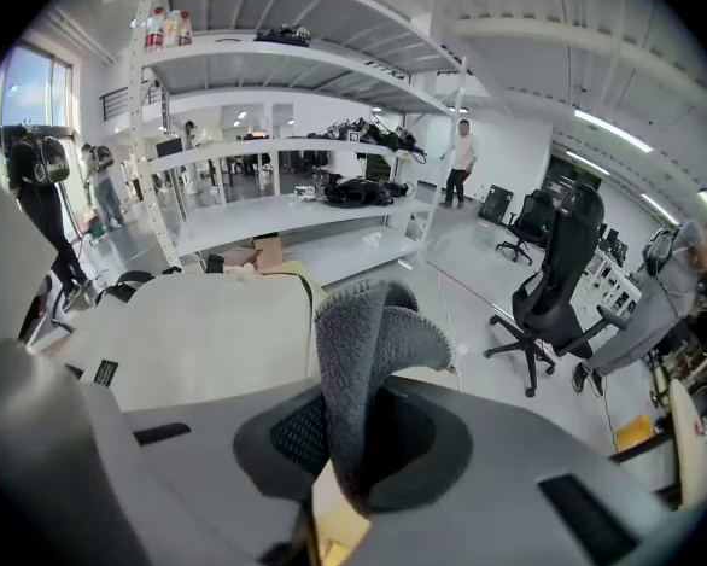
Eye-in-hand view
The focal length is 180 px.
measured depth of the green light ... Not in view.
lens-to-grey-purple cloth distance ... 6 centimetres.
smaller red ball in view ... No.
